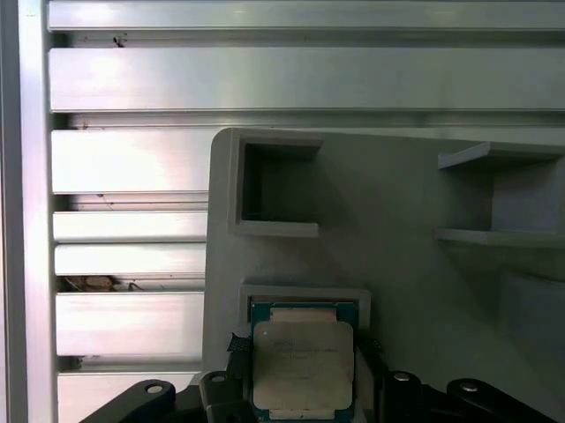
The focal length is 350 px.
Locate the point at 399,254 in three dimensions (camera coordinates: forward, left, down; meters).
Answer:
(0.165, -0.056, 0.018)

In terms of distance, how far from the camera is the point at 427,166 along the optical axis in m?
0.164

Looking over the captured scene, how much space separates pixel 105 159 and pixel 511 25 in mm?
211

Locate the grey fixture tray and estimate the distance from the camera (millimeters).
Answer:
[397,202], 165 millimeters

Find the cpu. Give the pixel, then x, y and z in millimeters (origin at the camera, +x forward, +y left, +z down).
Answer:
[303,359], at (148, -9, 61)

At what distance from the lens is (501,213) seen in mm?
158

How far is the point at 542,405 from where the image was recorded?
0.554ft

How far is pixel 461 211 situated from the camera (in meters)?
0.165

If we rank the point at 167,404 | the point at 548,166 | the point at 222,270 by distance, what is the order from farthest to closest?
the point at 222,270 → the point at 548,166 → the point at 167,404

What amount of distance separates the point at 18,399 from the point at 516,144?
25.1cm

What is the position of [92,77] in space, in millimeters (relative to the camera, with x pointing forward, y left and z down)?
(169, 92, -68)

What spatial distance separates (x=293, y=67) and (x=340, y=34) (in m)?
0.028

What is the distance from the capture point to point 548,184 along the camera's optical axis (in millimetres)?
132

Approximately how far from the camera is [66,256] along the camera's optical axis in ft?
0.562

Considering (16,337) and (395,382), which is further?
(16,337)

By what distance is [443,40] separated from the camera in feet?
0.562

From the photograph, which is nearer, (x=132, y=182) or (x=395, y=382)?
(x=395, y=382)

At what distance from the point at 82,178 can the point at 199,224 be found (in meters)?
0.061

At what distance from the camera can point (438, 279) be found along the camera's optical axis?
166mm
